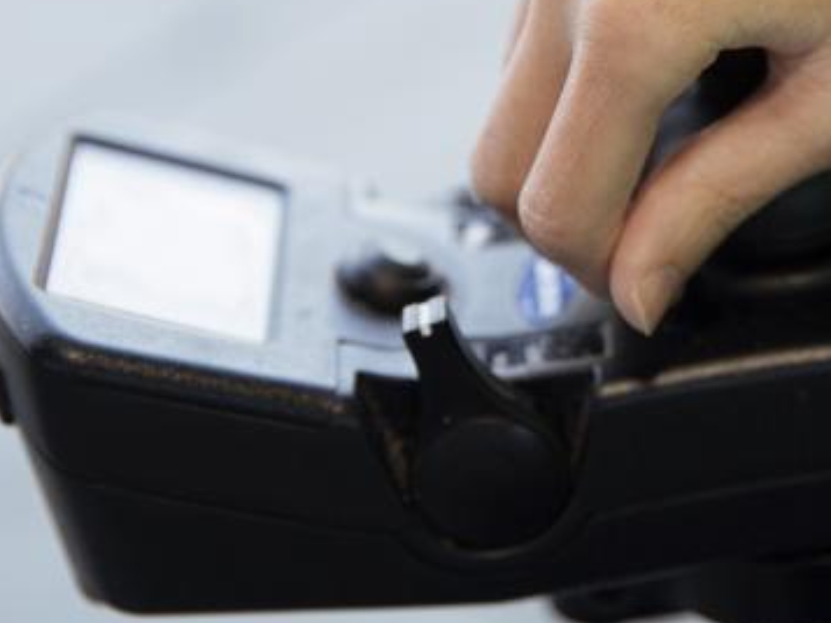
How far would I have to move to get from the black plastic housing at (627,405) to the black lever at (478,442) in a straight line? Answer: Straight line: 0.028 m.
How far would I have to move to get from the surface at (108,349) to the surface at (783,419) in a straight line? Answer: Straight line: 0.121 m.
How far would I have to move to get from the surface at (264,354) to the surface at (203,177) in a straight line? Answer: Straight line: 0.078 m.
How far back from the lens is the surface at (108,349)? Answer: Approximately 0.654 m.
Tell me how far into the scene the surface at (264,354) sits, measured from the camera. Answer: Maybe 0.669 m.
